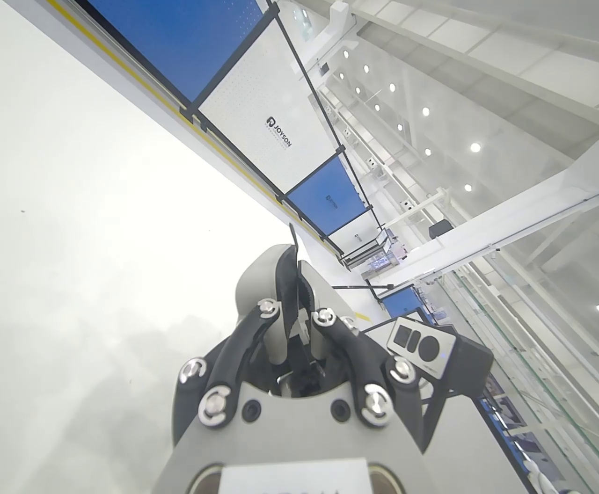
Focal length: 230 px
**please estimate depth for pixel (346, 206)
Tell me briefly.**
Maybe 3.1 meters.

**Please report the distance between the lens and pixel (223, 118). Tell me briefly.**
Looks like 1.9 meters.

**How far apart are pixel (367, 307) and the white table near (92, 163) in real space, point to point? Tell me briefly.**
~3.5 meters

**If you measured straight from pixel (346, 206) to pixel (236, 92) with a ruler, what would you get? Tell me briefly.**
1.9 meters or so.

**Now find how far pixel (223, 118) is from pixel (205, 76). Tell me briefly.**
Straight line: 0.3 meters.

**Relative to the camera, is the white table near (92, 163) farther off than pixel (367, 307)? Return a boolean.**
false

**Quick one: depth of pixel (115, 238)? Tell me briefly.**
Looks like 0.2 meters.

